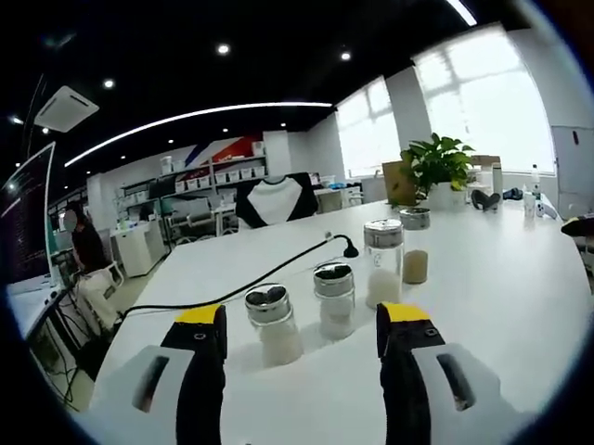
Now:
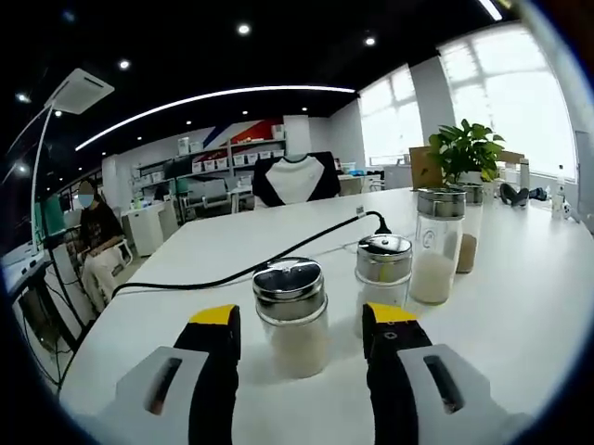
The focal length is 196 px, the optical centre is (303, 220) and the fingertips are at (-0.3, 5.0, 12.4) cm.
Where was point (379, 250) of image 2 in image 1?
[327, 276]
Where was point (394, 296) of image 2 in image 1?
[347, 307]
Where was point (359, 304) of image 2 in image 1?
[322, 312]
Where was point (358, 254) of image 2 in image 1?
[315, 278]
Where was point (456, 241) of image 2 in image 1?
[400, 260]
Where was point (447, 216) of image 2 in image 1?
[387, 246]
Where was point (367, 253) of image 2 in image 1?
[319, 278]
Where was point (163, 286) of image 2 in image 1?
[168, 306]
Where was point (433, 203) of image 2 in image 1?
[375, 237]
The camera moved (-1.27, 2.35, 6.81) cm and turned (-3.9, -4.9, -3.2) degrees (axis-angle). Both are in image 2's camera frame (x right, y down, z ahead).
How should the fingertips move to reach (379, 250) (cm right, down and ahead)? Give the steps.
In image 1: (327, 276)
Lens distortion: too large to triangulate
Depth: about 13.0 cm
Right of the camera: about 5.4 cm
Down from the camera: about 2.2 cm
Offset = (right, down, depth) - fingertips = (5.4, 2.2, 13.0) - (-0.3, 5.0, 12.4) = (5.7, -2.8, 0.6) cm
If I closed now, would that point be between the fingertips? no
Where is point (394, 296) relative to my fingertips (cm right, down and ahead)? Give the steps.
In image 1: (347, 307)
Lens distortion: too large to triangulate
Depth: about 13.0 cm
Right of the camera: about 7.0 cm
Down from the camera: about 5.8 cm
Offset = (right, down, depth) - fingertips = (7.0, 5.8, 13.0) - (-0.3, 5.0, 12.4) = (7.3, 0.8, 0.6) cm
If I closed now, would that point be between the fingertips? no
